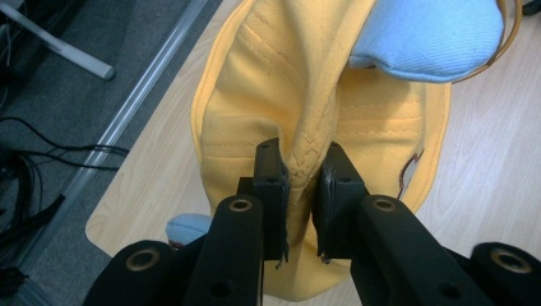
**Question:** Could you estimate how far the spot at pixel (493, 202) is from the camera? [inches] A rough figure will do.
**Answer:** I'd estimate 14 in.

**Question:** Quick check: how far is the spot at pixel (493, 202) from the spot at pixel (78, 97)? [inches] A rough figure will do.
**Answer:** roughly 65 in

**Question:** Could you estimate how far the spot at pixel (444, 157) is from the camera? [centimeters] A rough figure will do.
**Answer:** Its depth is about 38 cm.

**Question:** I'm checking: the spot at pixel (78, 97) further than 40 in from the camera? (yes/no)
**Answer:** yes

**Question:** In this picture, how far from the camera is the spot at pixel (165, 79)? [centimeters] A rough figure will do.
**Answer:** Roughly 129 cm.

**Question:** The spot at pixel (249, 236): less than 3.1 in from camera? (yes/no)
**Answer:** yes

